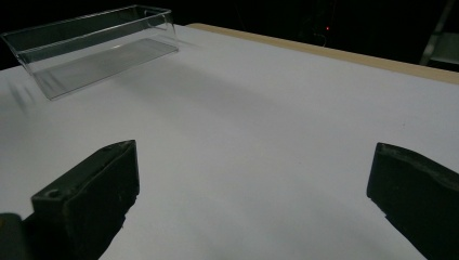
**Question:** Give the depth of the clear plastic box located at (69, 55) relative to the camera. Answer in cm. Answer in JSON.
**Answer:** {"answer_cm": 36.0}

